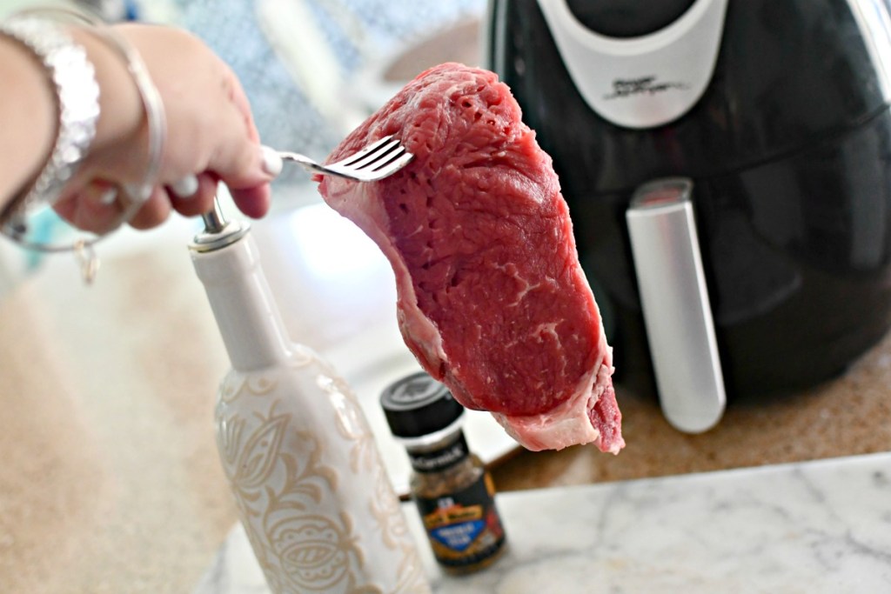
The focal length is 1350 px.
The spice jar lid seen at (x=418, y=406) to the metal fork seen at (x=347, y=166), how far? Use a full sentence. As the crow flies, the spice jar lid seen at (x=418, y=406) to the metal fork seen at (x=347, y=166) is 19.4 cm.
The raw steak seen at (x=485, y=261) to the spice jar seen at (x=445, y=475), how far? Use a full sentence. As the crow flies, the raw steak seen at (x=485, y=261) to the spice jar seen at (x=445, y=475) is 18.5 cm.
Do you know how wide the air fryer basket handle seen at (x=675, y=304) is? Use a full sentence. A grasp on the air fryer basket handle seen at (x=675, y=304) requires a jaw opening of about 3.6 cm.
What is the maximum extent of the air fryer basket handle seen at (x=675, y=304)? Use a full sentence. The span of the air fryer basket handle seen at (x=675, y=304) along its longest direction is 14.2 cm.
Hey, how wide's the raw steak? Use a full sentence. Side to side, the width of the raw steak is about 8.6 cm.
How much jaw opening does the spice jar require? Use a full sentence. The spice jar is approximately 4.2 cm in width.
